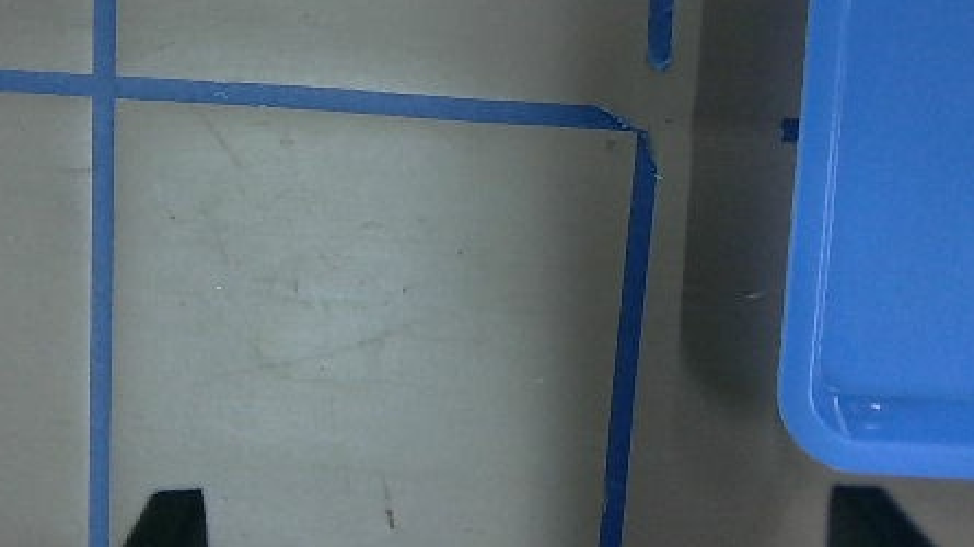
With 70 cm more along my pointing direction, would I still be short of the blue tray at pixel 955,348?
No.
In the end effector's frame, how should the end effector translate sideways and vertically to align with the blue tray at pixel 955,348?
210 mm to the right, 68 mm down.
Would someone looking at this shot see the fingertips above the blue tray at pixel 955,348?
No.
